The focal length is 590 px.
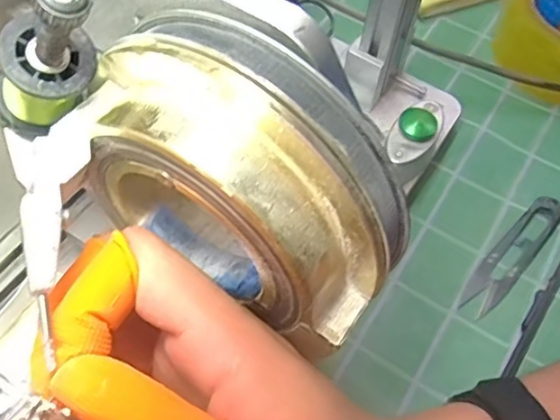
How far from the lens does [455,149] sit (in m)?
0.413

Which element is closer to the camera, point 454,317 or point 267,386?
point 267,386

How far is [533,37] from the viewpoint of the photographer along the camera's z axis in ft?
1.363

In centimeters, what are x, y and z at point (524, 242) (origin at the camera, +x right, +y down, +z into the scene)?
(15.3, 2.1, 37.0)

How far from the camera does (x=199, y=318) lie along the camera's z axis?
0.177 m

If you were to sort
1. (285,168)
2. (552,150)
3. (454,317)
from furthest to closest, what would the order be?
(552,150)
(454,317)
(285,168)

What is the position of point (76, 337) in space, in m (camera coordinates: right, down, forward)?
(-0.058, 0.037, 0.171)

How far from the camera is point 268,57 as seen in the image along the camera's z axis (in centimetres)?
16.6

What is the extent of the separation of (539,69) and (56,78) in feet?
1.201

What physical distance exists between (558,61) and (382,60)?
0.142 meters

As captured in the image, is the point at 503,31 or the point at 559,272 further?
the point at 503,31

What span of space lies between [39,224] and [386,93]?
11.47 inches

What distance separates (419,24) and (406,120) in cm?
15.7

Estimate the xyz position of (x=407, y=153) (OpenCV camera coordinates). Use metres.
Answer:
(0.076, -0.034, 0.352)

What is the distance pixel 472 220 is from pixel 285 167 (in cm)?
25.1

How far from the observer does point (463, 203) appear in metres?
0.391

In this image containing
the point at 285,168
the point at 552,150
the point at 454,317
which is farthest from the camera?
the point at 552,150

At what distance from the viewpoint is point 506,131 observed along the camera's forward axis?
418 mm

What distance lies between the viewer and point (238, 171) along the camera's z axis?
159 mm

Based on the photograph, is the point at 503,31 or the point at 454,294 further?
the point at 503,31

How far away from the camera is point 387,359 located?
0.330 meters

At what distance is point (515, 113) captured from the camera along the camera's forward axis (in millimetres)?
429

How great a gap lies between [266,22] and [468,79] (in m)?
0.317
